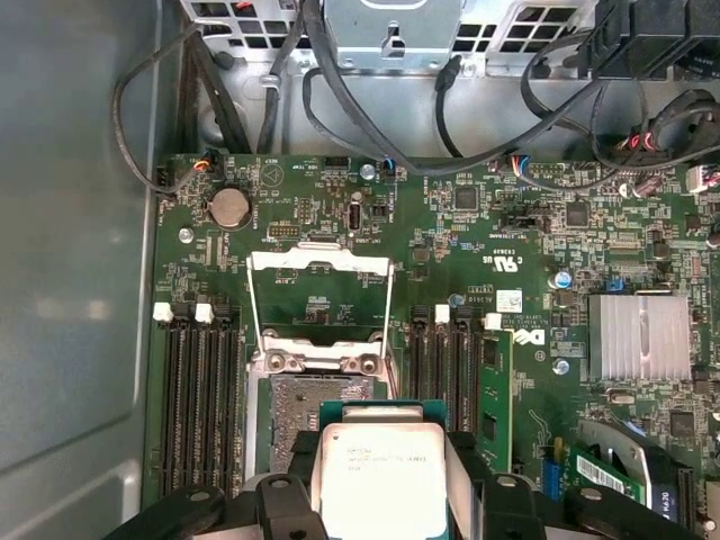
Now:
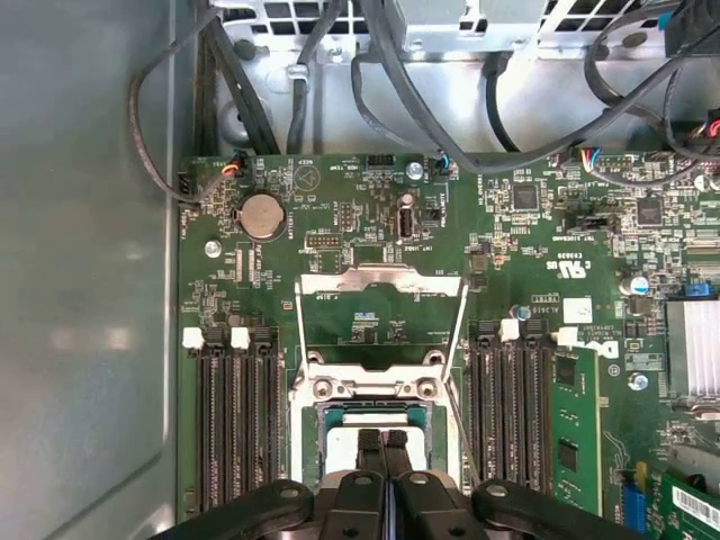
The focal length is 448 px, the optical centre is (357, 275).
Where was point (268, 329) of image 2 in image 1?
[230, 306]
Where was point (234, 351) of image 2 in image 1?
[198, 325]
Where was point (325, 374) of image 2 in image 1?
[278, 347]
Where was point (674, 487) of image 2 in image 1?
[578, 456]
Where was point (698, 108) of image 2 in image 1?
[624, 124]
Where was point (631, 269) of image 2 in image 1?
[559, 265]
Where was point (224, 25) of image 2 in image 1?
[204, 38]
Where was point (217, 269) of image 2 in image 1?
[189, 253]
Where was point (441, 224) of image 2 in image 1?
[389, 220]
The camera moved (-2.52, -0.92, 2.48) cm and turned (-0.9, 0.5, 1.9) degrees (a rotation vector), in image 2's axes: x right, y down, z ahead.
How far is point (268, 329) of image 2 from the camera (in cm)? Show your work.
In image 1: (230, 306)
Lens distortion: small
Without the rotation = (230, 306) rotated by (0.9, -0.5, -1.9) degrees = (227, 303)
Shift in x = 227 - 268 = -41 px
Pixels from centre = 227 - 357 = -130 px
Depth = (focal length × move right - pixels from centre × move ahead) / shift = (448 × (-2.52) - (-130) × 2.48) / (-41) = (-1128.96 - (-322.4)) / (-41) = -806.56 / (-41) = 19.7 cm
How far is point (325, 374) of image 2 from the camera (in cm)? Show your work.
In image 1: (278, 347)
Lens distortion: small
Without the rotation = (278, 347) rotated by (0.9, -0.5, -1.9) degrees = (276, 343)
Shift in x = 276 - 325 = -49 px
Pixels from centre = 276 - 357 = -81 px
Depth = (focal length × move right - pixels from centre × move ahead) / shift = (448 × (-2.52) - (-81) × 2.48) / (-49) = (-1128.96 - (-200.88)) / (-49) = -928.08 / (-49) = 18.9 cm
